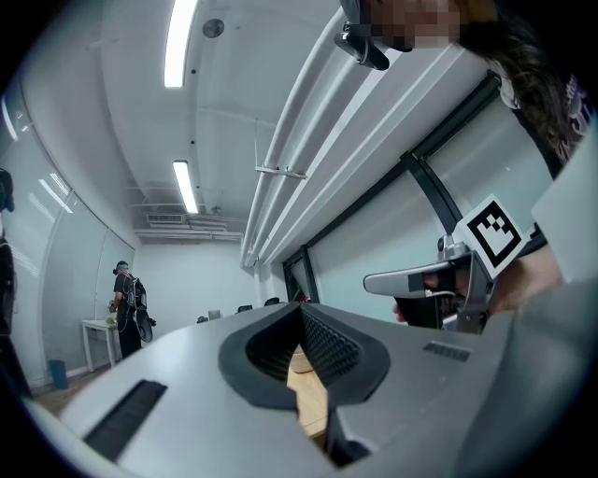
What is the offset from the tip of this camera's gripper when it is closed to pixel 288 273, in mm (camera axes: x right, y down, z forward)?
(-218, 694, 2680)

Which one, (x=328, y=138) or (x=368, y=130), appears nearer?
(x=368, y=130)

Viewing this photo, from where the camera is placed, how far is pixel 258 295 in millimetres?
3015

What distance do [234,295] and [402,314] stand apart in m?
3.713

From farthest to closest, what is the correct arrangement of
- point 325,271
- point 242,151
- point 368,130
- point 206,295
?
1. point 206,295
2. point 242,151
3. point 325,271
4. point 368,130

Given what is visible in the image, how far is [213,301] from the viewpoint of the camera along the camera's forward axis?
286.9 cm

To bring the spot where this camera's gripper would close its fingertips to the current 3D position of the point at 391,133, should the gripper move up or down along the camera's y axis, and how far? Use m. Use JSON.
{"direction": "up", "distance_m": 0.657}

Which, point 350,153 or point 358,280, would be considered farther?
point 358,280

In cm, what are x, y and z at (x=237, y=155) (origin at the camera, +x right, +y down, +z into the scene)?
(-102.3, -136.2, 208.1)

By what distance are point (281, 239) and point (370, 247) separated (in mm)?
1432

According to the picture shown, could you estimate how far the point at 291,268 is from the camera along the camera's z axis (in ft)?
9.085

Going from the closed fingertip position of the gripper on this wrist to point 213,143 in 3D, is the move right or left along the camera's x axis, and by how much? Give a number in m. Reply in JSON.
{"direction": "left", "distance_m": 1.337}

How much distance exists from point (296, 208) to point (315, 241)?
22.05 inches

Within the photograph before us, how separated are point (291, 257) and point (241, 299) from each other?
1.875 m

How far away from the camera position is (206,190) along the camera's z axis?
101.62 inches

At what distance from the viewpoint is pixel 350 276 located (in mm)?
1396

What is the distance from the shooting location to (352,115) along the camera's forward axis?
0.725 meters

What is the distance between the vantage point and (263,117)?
1534 millimetres

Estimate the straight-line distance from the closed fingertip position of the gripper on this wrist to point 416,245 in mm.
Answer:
1092

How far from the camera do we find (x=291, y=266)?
8.826 feet

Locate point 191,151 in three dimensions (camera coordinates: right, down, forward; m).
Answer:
(-1.807, -1.425, 1.821)

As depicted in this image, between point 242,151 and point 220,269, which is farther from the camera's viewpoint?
point 220,269

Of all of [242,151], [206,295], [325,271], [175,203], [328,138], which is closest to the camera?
[328,138]

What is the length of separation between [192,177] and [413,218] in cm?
339.7

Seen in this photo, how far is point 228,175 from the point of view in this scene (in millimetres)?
2390

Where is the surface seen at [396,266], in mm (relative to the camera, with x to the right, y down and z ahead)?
(765, 238, 962)

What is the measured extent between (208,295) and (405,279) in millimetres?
3794
